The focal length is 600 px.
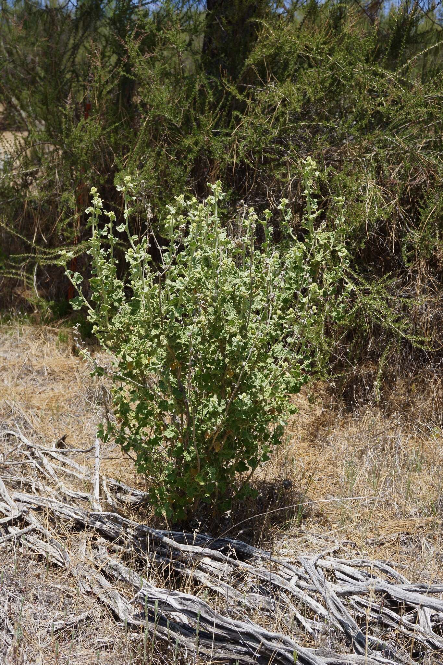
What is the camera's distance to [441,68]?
4.22 metres

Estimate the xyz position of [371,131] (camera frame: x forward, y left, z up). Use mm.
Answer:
(3926, -977, 1309)

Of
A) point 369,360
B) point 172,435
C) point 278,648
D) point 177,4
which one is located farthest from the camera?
point 177,4

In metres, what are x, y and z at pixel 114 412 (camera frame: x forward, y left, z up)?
(2.30, 0.41, -0.30)

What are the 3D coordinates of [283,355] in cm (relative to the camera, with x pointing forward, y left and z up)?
(230, -23, -9)

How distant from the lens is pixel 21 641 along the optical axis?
1.88 m

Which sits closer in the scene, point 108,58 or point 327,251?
point 327,251

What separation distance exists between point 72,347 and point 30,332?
356 millimetres

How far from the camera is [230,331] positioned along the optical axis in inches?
83.2

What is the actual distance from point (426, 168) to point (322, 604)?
261 centimetres

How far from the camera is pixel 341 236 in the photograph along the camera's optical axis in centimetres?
279

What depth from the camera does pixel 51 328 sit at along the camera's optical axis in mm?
4410

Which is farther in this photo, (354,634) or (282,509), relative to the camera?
(282,509)

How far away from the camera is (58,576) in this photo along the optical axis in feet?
7.19

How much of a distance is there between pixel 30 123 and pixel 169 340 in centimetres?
315

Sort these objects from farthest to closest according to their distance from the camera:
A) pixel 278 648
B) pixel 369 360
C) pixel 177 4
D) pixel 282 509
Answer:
pixel 177 4 > pixel 369 360 > pixel 282 509 > pixel 278 648

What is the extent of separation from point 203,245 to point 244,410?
61cm

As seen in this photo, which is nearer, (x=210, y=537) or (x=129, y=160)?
(x=210, y=537)

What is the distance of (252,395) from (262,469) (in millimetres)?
893

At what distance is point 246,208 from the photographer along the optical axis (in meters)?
3.36

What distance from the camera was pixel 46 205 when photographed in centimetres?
453

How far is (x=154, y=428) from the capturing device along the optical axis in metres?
2.82

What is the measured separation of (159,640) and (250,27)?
393 centimetres
